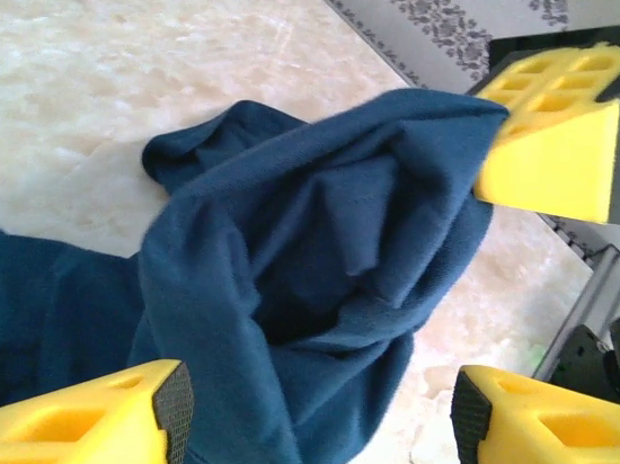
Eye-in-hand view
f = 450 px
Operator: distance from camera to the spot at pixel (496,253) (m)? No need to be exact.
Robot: 0.56 m, roughly.
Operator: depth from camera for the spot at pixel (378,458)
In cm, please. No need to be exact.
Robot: About 36 cm from the camera.
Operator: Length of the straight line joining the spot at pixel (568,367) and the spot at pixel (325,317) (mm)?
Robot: Best guess: 453 mm.
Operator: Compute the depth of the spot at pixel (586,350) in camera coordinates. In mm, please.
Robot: Approximately 518 mm.
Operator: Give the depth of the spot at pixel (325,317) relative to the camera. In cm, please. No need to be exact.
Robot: 14 cm from the camera.
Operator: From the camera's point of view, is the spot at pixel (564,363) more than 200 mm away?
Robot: yes
